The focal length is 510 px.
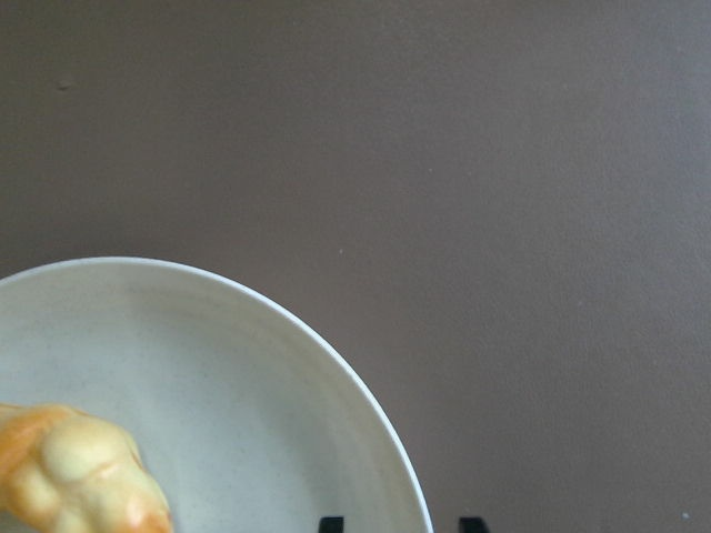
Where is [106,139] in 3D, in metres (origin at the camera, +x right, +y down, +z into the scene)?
(-0.094, -0.047, 0.193)

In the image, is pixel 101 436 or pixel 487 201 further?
pixel 487 201

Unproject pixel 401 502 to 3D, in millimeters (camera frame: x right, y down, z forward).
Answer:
(13, 71, 152)

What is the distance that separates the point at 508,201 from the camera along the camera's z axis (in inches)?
6.99

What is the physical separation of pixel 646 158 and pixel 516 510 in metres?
0.126

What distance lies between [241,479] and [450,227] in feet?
0.360

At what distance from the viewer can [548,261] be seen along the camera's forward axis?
17.4cm

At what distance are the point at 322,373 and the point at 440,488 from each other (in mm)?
57

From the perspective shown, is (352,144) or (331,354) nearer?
(331,354)

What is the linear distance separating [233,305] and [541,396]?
10.5 centimetres

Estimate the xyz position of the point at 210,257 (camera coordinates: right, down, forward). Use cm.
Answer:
(-5.3, -0.3, 18.5)

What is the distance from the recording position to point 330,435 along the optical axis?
0.166m

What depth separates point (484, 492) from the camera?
0.168 metres

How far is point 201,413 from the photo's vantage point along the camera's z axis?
171 millimetres

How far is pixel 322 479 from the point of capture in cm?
16.5

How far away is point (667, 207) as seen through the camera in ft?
0.566

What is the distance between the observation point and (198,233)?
0.186 m

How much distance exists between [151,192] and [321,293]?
7.4 centimetres

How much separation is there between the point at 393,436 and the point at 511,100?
0.121m

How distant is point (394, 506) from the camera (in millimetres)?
154

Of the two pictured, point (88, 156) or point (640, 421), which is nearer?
point (640, 421)
